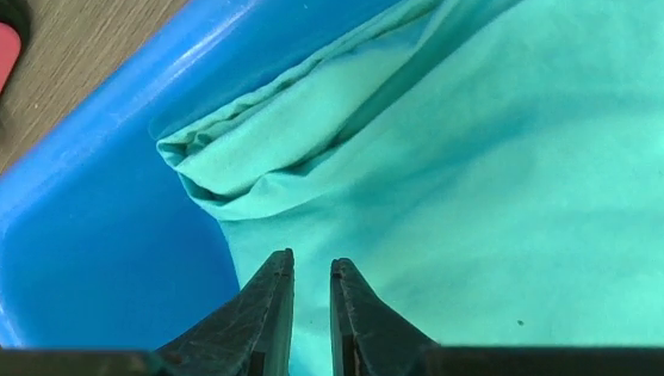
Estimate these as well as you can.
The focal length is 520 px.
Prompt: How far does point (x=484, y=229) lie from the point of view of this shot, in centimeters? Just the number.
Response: 16.9

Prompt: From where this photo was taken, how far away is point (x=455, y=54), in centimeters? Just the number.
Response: 15.9

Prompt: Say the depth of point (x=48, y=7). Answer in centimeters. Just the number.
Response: 31.7

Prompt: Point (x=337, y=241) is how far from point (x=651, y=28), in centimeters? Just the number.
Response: 11.9

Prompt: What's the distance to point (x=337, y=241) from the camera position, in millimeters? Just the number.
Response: 197

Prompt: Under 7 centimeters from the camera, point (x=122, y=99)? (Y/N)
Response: N

